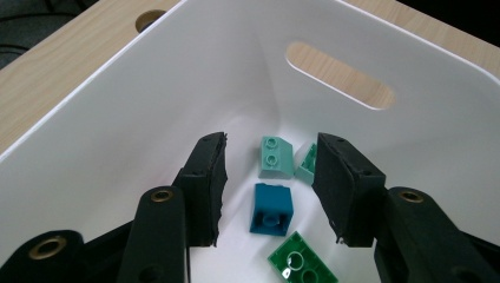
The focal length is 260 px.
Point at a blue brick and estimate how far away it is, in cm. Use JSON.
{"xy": [272, 206], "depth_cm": 20.8}
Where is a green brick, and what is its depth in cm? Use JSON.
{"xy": [294, 260], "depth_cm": 19.8}
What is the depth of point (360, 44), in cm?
15.5
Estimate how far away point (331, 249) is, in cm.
22.5
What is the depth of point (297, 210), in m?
0.238
